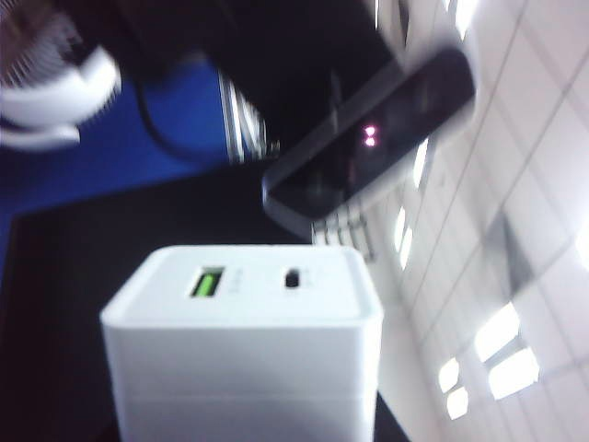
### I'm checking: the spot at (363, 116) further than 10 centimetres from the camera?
Yes

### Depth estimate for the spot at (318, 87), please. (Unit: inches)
Its depth is about 5.0 inches.

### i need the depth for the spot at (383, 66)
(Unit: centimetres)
12.5 centimetres from the camera.

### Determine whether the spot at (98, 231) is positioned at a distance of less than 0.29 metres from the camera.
No

